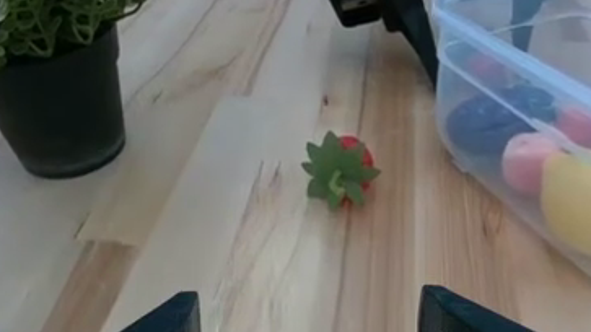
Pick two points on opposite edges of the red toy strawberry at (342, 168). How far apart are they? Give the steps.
True size ≈ 3.3 cm
Edge pixels: (309, 174), (373, 163)
Apparent size = √((373 - 309)² + (174 - 163)²) = 65 px
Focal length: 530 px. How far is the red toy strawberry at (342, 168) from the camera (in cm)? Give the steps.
Distance = focal length × true size / apparent size = 530 × 3.3 / 65 = 26.9 cm
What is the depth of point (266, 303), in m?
0.23
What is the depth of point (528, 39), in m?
0.29
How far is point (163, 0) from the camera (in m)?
0.51
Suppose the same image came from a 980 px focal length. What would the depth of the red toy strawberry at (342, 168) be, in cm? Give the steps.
Distance = focal length × true size / apparent size = 980 × 3.3 / 65 = 49.8 cm
